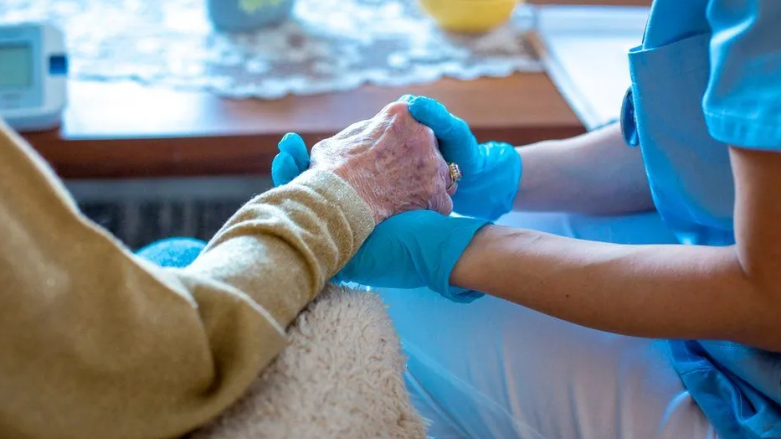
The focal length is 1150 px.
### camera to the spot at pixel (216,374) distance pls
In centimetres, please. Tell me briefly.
In this image, the depth of the spot at pixel (216,374) is roughly 92.4 centimetres.

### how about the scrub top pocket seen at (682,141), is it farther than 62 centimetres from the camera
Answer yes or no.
yes

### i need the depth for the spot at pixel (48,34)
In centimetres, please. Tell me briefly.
The z-distance from the camera to the spot at pixel (48,34) is 157.0 centimetres.

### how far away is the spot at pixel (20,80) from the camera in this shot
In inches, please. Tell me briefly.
Measured from the camera, the spot at pixel (20,80) is 60.7 inches away.

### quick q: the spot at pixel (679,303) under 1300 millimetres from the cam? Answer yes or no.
yes

